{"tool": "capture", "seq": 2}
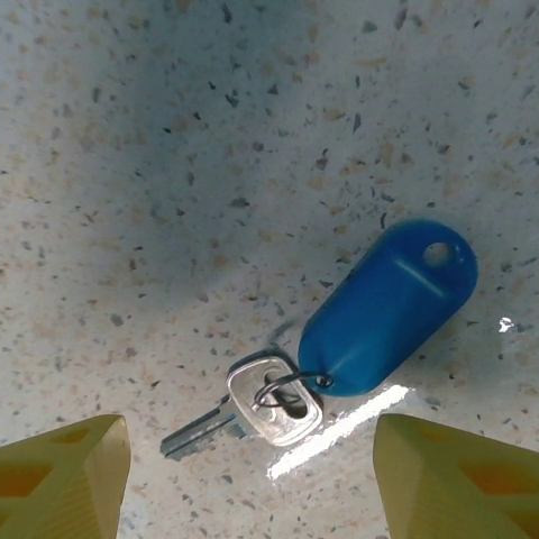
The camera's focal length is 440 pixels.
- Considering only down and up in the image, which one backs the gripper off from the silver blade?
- Up.
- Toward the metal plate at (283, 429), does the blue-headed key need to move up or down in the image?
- Down.
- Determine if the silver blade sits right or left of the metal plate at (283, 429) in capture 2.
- Left.
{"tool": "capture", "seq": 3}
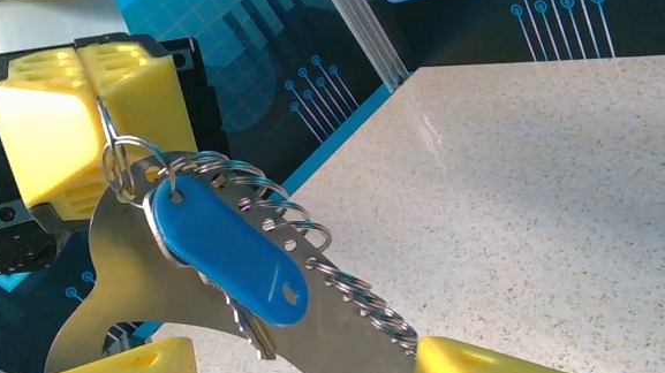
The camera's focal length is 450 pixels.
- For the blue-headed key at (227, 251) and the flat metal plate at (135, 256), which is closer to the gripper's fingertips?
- The blue-headed key.
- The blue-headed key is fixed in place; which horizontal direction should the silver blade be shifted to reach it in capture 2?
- Right.
